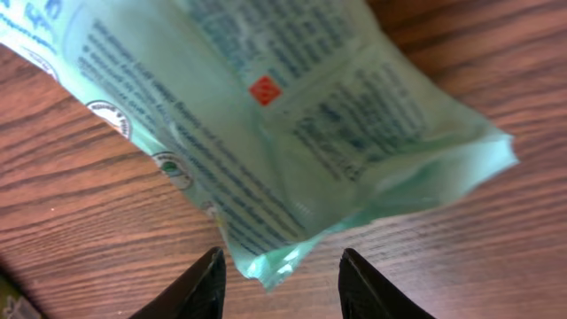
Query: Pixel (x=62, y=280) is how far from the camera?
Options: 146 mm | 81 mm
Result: 146 mm
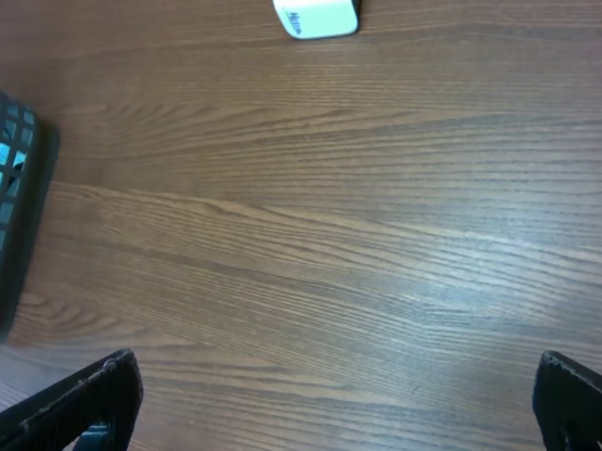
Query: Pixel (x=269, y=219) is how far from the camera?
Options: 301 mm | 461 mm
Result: 461 mm
